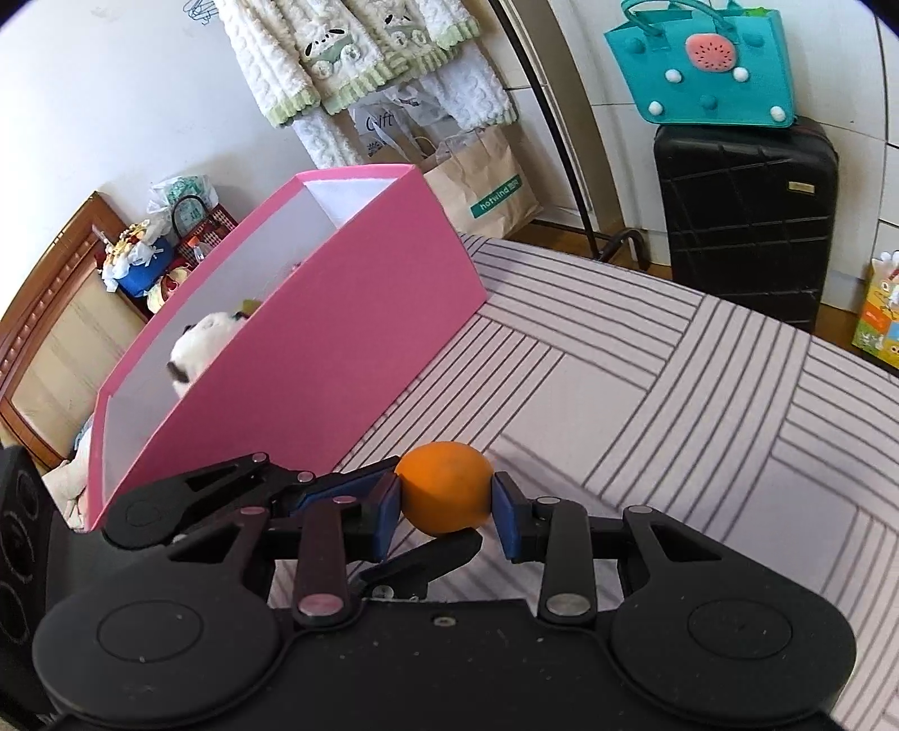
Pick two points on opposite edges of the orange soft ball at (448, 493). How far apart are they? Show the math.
Actual size ≈ 3.2 cm
Edge pixels: (439, 443), (455, 530)
Size in the image = sqrt((455 - 439)^2 + (530 - 443)^2) = 88 px
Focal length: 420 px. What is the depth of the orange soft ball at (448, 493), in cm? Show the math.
Distance = focal length * actual size / size in the image = 420 * 3.2 / 88 = 15.3 cm
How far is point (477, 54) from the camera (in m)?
0.876
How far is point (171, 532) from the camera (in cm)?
13.7
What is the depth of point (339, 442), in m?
0.259
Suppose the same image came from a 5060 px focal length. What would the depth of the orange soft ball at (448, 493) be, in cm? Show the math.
Distance = focal length * actual size / size in the image = 5060 * 3.2 / 88 = 184.0 cm
